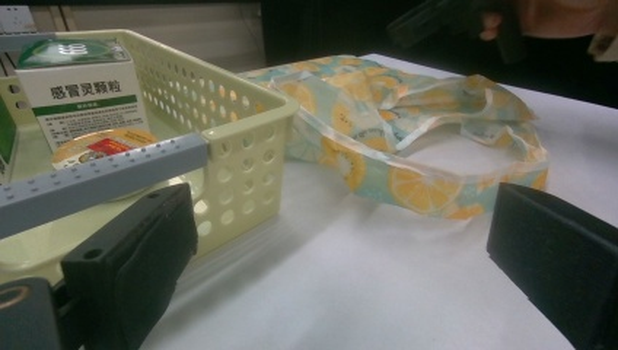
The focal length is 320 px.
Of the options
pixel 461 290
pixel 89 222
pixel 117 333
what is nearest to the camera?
pixel 117 333

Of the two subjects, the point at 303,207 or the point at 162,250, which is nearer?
the point at 162,250

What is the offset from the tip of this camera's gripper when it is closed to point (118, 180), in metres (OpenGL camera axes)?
(-0.081, 0.006, -0.005)

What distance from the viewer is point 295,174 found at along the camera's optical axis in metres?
0.270

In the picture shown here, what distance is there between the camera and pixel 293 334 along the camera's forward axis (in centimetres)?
15.4

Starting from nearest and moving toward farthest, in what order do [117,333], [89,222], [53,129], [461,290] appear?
[117,333]
[461,290]
[89,222]
[53,129]

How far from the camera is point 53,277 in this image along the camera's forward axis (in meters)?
0.116

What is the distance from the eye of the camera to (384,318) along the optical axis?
16.4 centimetres

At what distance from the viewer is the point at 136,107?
27.8cm

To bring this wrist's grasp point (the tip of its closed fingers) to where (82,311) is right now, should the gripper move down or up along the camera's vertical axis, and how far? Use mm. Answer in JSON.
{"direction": "down", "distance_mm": 17}

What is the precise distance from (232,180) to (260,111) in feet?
0.185

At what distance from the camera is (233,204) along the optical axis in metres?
0.186

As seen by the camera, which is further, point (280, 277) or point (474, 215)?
point (474, 215)

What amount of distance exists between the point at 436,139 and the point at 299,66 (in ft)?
0.952

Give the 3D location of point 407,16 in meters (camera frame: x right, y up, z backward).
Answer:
(0.107, 0.174, -0.345)

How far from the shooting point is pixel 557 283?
69 mm

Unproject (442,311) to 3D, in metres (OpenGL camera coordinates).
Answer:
(0.072, -0.073, -0.170)

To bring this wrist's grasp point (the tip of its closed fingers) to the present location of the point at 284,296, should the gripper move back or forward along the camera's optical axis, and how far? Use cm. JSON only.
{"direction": "forward", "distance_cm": 5.8}

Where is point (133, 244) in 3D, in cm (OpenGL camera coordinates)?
(-3.5, -1.4, -6.3)

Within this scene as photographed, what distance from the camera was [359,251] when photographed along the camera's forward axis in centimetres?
20.2

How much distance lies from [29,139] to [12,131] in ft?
0.047

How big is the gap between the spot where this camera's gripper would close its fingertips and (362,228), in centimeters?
11.4

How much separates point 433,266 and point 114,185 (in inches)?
6.95

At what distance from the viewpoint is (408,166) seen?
208mm

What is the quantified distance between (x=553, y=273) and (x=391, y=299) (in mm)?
114

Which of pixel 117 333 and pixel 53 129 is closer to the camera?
pixel 117 333

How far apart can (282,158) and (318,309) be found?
9.0 centimetres
